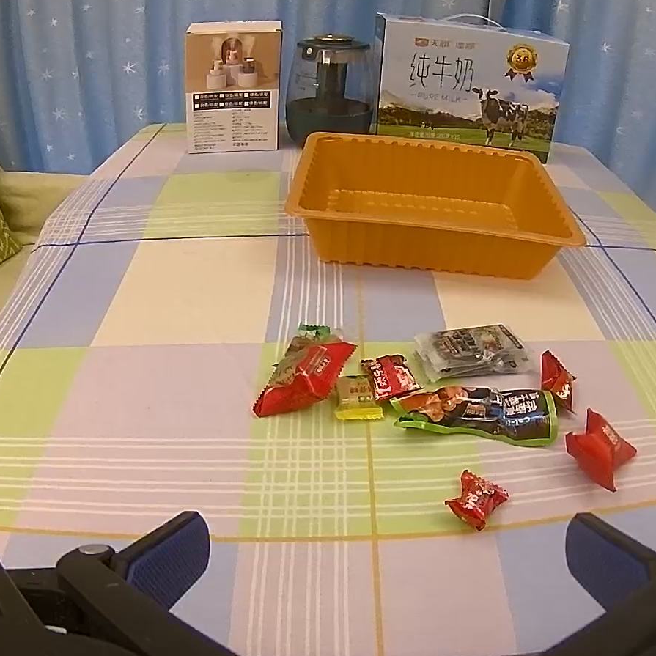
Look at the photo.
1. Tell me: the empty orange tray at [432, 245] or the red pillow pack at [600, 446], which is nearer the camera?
the red pillow pack
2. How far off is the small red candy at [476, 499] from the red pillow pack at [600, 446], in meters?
0.089 meters
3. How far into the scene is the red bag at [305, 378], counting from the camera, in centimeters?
33.6 centimeters
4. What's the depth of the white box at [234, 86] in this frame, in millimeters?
654 millimeters
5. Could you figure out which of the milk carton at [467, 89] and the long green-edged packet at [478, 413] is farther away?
the milk carton
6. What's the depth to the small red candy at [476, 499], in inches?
12.1 inches
